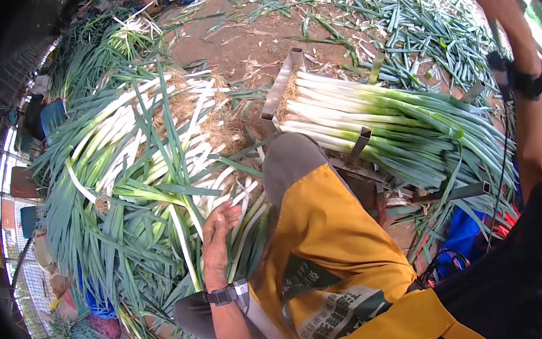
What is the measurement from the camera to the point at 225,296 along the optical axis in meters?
0.349

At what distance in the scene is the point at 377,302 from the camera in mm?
265

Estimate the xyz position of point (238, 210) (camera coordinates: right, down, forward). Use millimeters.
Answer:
(-78, 97, 471)

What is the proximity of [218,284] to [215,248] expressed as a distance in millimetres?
78

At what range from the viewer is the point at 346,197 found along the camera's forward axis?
1.195 ft

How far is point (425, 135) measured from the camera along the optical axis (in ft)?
1.487

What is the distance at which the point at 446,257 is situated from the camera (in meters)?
0.551

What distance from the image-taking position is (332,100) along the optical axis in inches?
25.12

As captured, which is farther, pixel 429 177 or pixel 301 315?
pixel 429 177

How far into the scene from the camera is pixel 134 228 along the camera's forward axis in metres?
0.667

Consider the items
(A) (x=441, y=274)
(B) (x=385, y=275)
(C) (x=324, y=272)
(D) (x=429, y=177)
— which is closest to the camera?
(B) (x=385, y=275)

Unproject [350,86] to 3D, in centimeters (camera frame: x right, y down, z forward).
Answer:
(26.1, -28.1, 60.4)

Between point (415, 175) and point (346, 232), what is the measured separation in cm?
35.6

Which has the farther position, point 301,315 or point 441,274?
point 441,274

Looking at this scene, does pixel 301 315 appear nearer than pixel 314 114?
Yes

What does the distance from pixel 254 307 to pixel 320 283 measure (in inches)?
6.87

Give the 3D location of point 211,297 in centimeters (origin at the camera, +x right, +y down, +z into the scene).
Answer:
(-12.7, 25.8, 34.1)

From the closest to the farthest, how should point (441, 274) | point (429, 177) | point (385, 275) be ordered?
point (385, 275)
point (429, 177)
point (441, 274)

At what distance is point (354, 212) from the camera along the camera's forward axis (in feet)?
1.170

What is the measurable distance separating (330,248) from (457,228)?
2.443 ft

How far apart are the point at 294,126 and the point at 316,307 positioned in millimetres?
517

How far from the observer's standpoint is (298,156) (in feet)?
1.211

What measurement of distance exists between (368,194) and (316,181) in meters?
0.464
